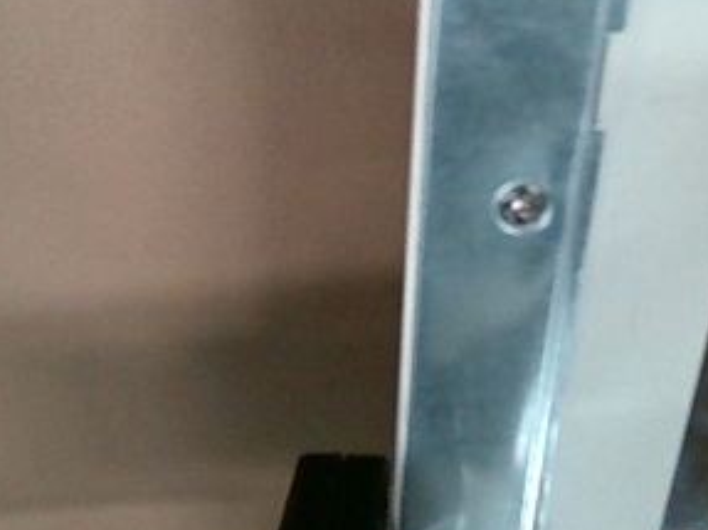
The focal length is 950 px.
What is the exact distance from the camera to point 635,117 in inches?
4.10

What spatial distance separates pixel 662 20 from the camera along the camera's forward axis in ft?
0.320

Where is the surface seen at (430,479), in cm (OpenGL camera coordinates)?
(1.0, -2.7, -12.4)

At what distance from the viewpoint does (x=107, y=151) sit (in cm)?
13.7

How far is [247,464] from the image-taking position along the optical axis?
17.4 centimetres

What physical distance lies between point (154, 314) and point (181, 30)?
47 millimetres

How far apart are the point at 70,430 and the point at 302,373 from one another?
1.55 inches

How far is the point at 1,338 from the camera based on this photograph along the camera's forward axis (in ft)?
0.502

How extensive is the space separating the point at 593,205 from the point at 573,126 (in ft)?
0.040

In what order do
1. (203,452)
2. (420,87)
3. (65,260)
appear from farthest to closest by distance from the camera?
(203,452)
(65,260)
(420,87)

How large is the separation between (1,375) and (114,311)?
2.2 centimetres

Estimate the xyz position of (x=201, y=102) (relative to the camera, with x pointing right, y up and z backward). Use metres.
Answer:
(-0.021, 0.023, -0.135)

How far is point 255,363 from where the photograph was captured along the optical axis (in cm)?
16.2

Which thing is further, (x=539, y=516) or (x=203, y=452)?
(x=203, y=452)

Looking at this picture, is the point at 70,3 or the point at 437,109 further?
the point at 70,3

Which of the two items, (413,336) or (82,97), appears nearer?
(413,336)

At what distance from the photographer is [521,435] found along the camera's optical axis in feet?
0.398

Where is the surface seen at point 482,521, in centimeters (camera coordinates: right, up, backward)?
(1.7, -3.4, -12.9)

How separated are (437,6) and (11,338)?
0.310 ft

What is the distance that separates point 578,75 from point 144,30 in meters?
0.062

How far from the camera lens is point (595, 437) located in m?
0.132

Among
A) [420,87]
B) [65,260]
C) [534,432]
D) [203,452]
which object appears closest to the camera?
[420,87]

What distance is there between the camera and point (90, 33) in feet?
0.418
